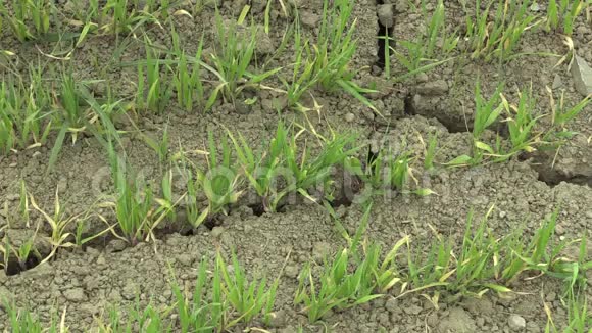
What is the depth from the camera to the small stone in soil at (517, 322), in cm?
214.1
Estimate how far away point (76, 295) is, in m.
2.109
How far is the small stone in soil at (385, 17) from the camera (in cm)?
262.3
